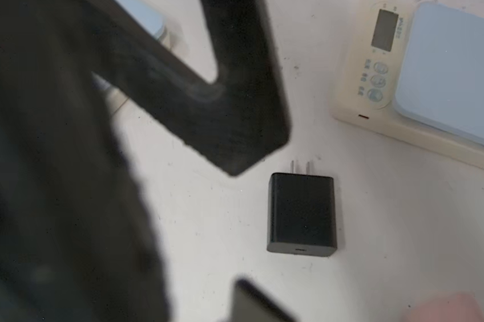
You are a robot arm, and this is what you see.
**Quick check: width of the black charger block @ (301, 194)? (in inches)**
1.8 inches or so.

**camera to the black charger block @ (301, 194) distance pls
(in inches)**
Estimated at 10.9 inches.

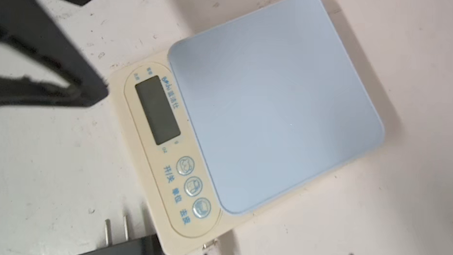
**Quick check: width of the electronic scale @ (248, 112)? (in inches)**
6.7 inches or so.

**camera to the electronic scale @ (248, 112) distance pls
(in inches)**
Estimated at 9.1 inches.

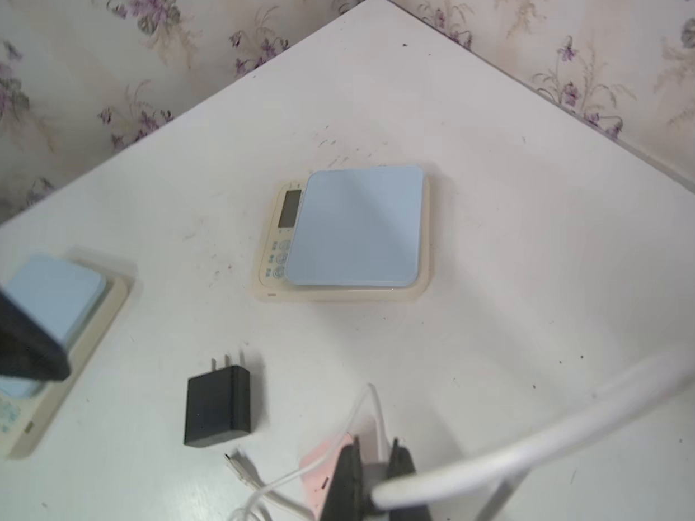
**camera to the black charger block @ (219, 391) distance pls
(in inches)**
Estimated at 12.4 inches.

